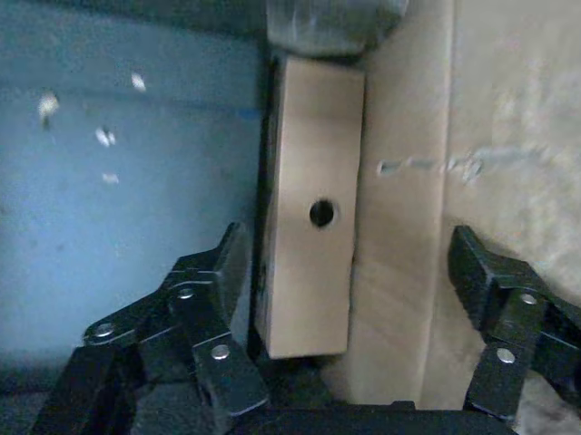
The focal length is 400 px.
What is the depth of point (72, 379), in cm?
7.9
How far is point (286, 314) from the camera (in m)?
0.220
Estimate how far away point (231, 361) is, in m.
0.083
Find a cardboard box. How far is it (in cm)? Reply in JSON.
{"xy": [301, 303], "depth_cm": 22.3}
